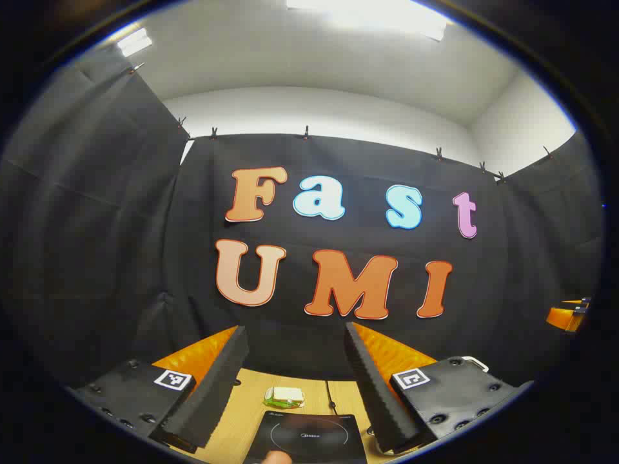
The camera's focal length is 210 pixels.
- What's the depth to the spot at column 156, row 278, in cm? Number only.
= 68.9
- What's the camera's distance to the spot at column 415, row 173, in cm? Number only.
= 90.0
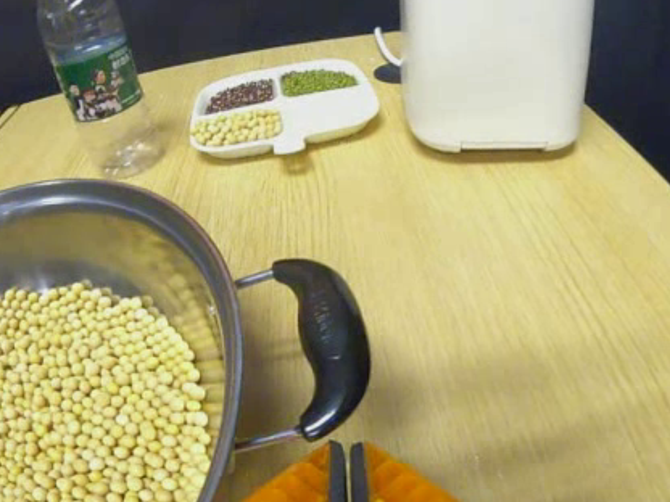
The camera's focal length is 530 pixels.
- What's the depth to the toaster at pixel column 496, row 37, in cm? Number only.
= 26.5
- What's the camera's distance to the divided dish at pixel column 282, row 105, in cm? Number only.
= 39.4
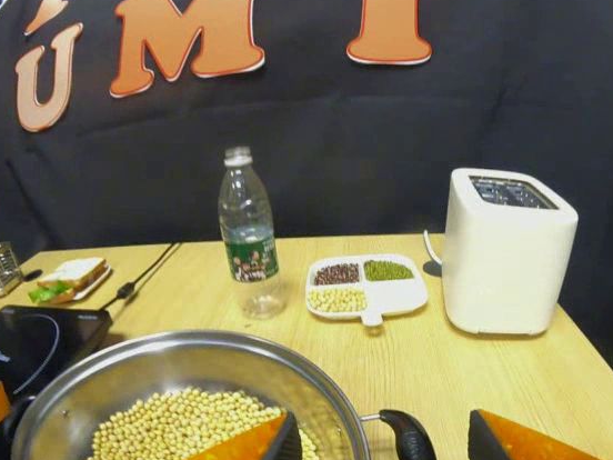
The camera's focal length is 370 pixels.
- What's the depth to the spot at column 530, row 343, in cm? Number only.
= 30.1
- What's the camera's distance to the spot at column 409, row 190, in cm? Number only.
= 66.4
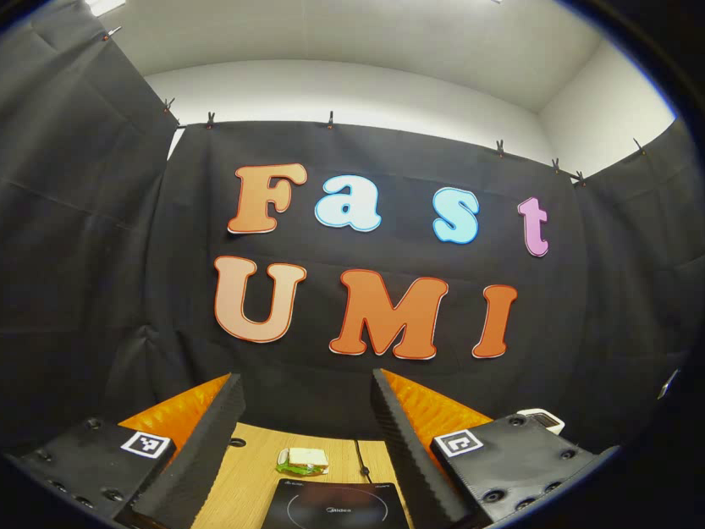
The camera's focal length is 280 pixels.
- What's the depth to the spot at column 410, row 82, in cm? Number only.
= 241.4
- What's the camera's distance to the spot at column 468, row 241, in cm? Number only.
= 88.8
